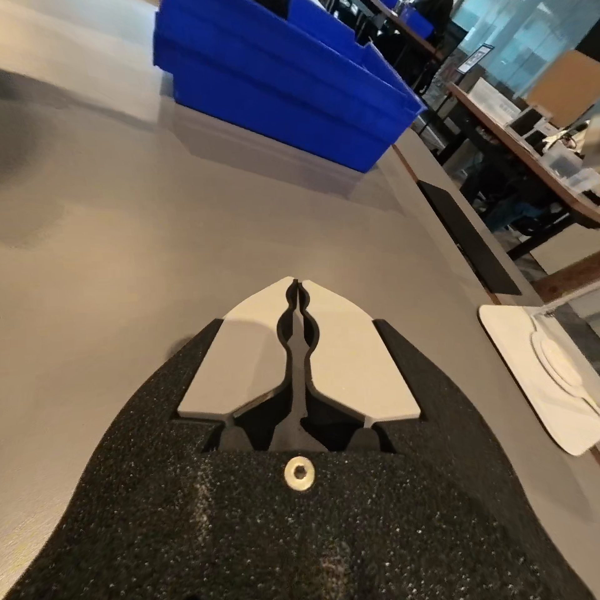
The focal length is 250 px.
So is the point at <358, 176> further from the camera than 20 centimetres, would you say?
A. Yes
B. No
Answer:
A.
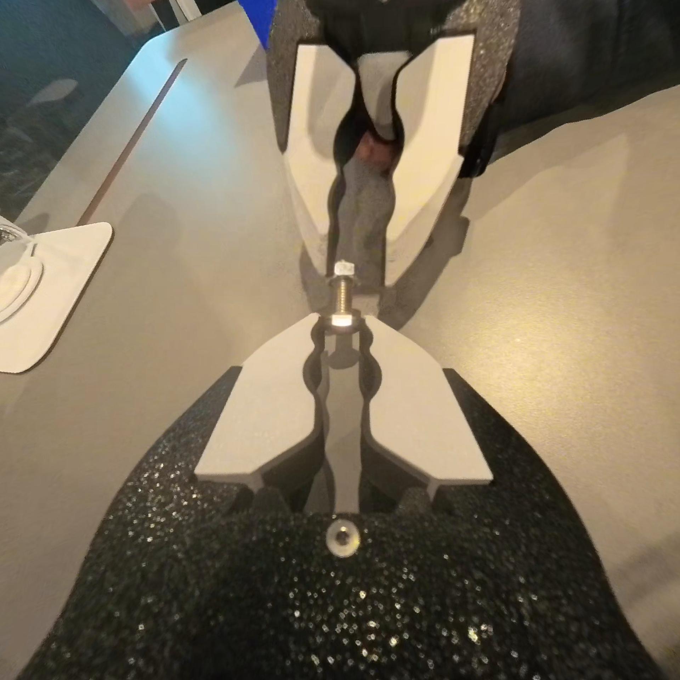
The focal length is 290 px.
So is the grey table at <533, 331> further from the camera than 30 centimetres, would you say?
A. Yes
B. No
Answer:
B.
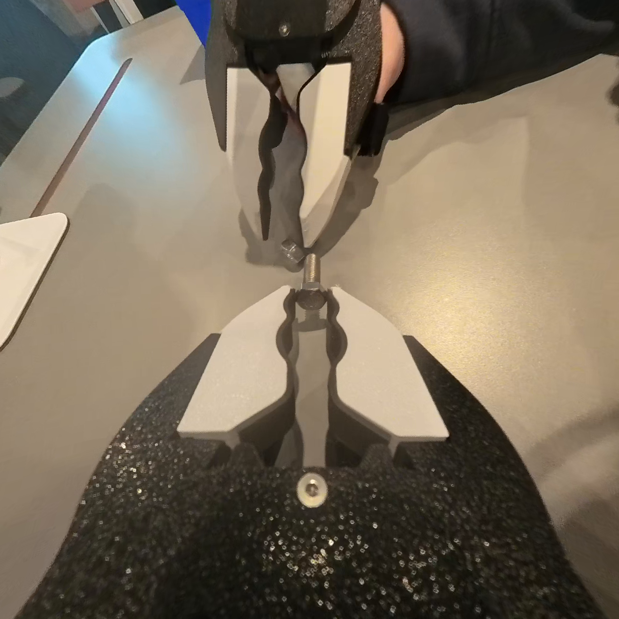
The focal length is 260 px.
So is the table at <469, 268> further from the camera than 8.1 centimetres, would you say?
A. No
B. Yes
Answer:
B.
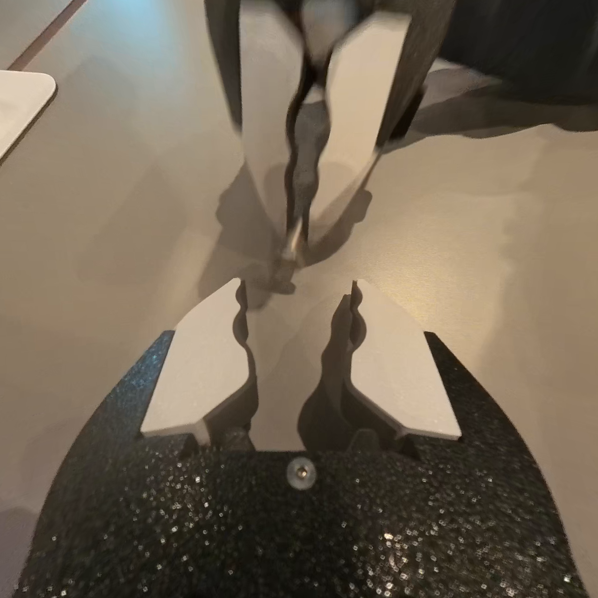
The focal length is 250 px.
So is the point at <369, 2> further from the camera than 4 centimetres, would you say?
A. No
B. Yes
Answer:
B.
